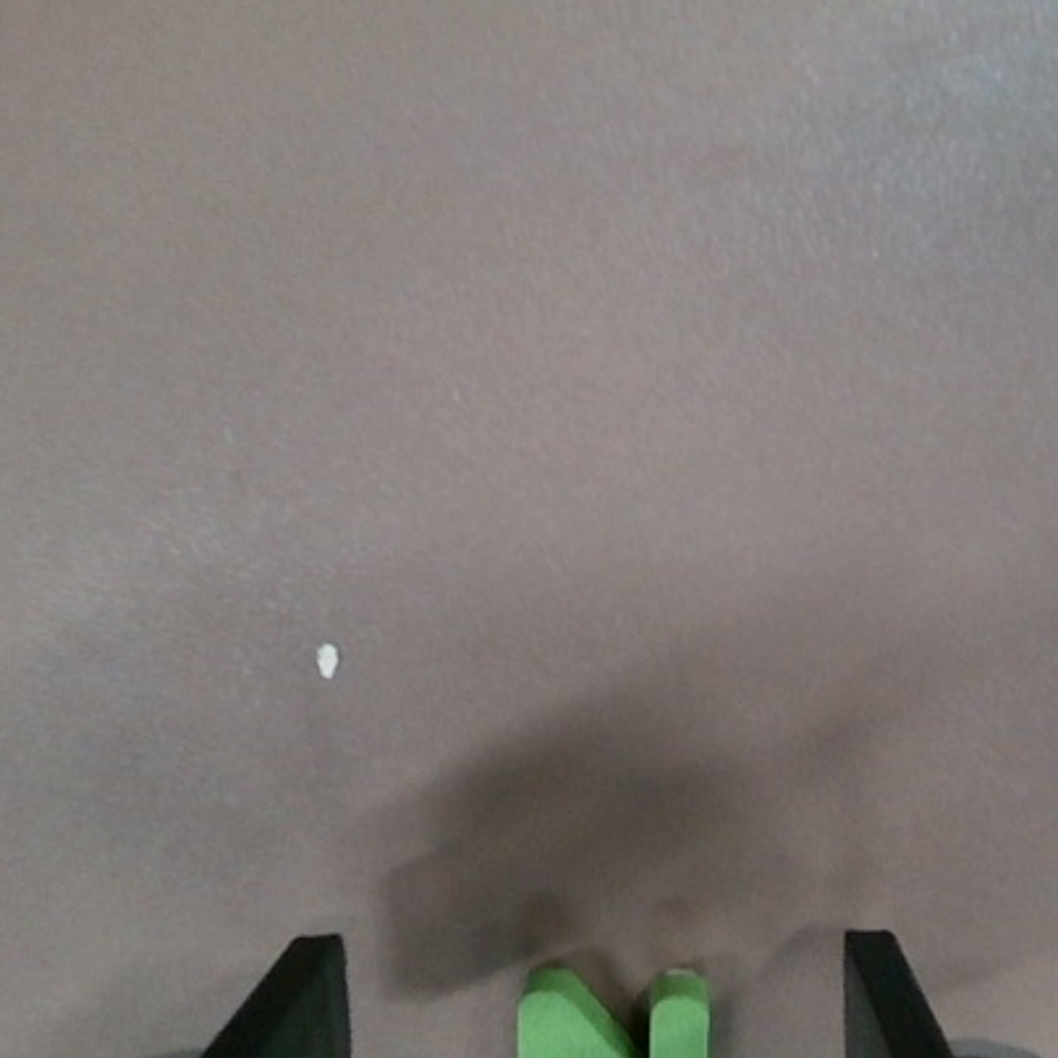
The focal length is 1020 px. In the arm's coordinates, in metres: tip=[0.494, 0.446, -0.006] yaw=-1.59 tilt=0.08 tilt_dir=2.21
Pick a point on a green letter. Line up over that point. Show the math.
Green letter: at (569, 1043)
Where the gripper would land: (593, 964)
Offset right in the image ≈ -0.003 m
Offset up in the image ≈ -0.008 m
Image right, in the arm's axes = (cos(yaw), sin(yaw)) = (cos(-1.59), sin(-1.59)) = (-0.019, -1.000)
Image up, in the arm's axes = (-sin(yaw), cos(yaw)) = (1.000, -0.019)
Move = offset right × image right + offset up × image up = -0.003 × (-0.019, -1.000) + (-0.008) × (1.000, -0.019) = (-0.008, 0.003) m
New position = tip + move = (0.494, 0.446) + (-0.008, 0.003) = (0.486, 0.449) m
Length of the move = √((-0.008)² + 0.003²) = 0.009 m
Already lined up (within 0.02 m)? 0.009 < 0.02, so yes
